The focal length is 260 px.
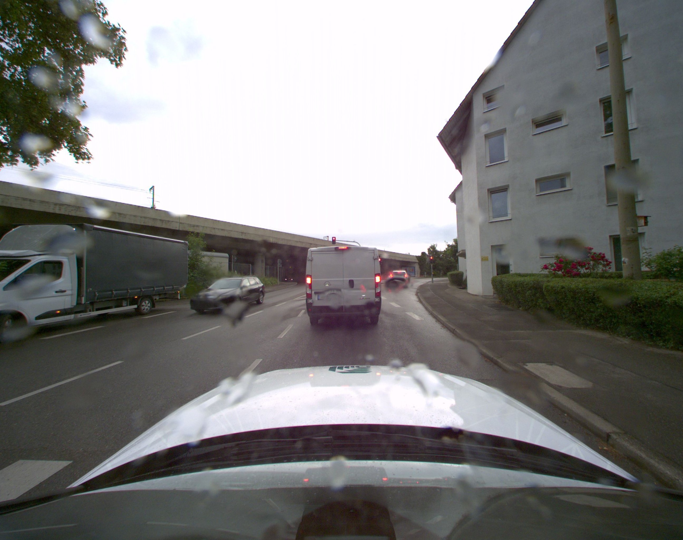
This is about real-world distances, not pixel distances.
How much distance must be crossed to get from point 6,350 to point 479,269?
15919 millimetres

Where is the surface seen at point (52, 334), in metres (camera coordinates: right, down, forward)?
(-8.22, 1.83, 7.16)

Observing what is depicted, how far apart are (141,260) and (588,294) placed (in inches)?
558

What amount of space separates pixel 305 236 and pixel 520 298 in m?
34.4

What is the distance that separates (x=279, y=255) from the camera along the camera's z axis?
42.1 metres

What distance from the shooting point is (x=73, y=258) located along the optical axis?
310 inches

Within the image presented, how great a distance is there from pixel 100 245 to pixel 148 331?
3873 millimetres

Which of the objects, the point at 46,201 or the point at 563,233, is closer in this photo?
the point at 563,233

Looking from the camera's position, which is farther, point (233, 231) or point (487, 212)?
point (233, 231)

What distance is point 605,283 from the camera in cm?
506

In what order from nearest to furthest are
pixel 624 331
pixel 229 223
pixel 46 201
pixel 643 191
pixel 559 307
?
pixel 624 331, pixel 559 307, pixel 643 191, pixel 46 201, pixel 229 223

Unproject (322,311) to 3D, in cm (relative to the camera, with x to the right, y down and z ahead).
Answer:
(-63, 113, 676)

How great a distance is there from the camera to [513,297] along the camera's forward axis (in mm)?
8932

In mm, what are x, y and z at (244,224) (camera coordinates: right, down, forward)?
(-12801, -5484, 32245)

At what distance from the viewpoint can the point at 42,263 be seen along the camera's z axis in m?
7.13

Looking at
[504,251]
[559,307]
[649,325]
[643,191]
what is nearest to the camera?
[649,325]

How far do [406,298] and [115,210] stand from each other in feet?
85.9

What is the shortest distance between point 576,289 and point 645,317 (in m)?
1.39

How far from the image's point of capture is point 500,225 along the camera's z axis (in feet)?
39.4

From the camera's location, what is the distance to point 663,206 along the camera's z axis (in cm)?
905

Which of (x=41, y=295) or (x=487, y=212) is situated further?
(x=487, y=212)

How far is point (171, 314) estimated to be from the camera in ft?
34.1

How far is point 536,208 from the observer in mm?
11201
